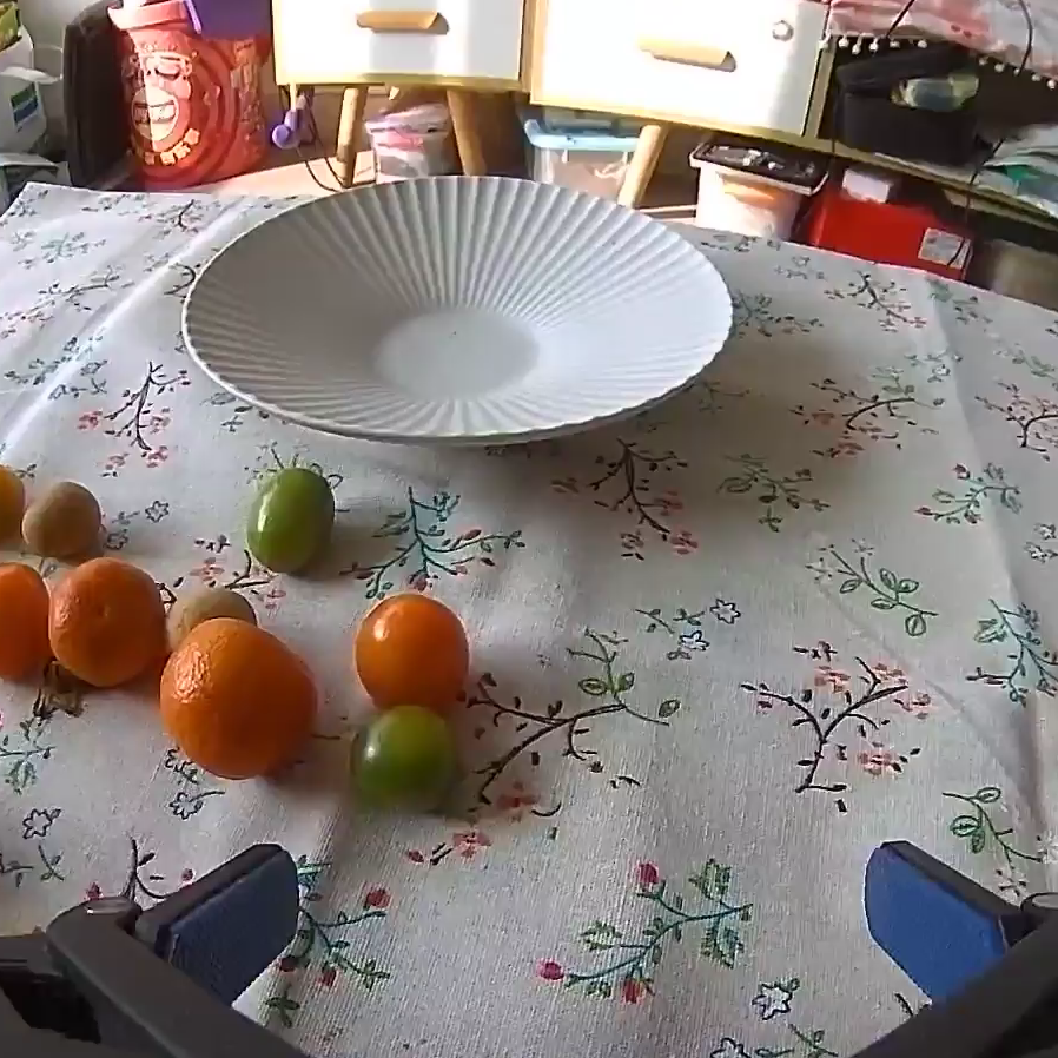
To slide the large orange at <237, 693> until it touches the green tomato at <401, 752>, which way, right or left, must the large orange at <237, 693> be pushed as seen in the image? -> right
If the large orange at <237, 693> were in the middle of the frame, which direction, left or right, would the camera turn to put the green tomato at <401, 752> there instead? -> right
